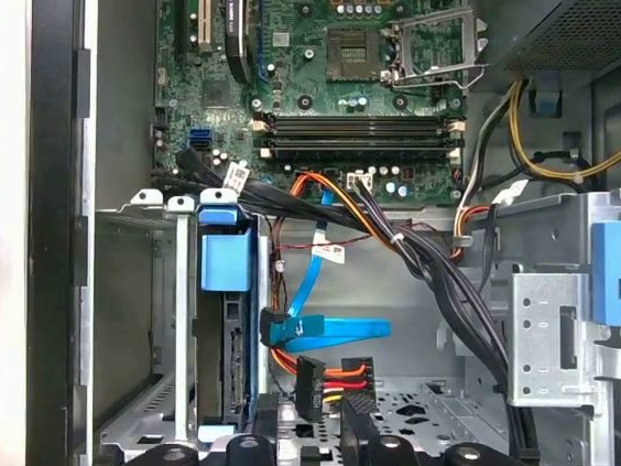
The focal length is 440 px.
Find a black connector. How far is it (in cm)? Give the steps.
Position in the image: (309, 387)
Endpoints: (307, 421), (311, 358)
Apparent size = √((311 - 307)² + (421 - 358)²) = 63 px
Actual size ≈ 2.5 cm
Depth = focal length · actual size / apparent size = 440 · 2.5 / 63 = 17.5 cm
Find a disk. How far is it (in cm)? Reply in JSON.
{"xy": [225, 346], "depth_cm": 20.9}
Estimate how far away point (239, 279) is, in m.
0.205
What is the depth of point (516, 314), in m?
0.197
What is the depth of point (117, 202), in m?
0.262
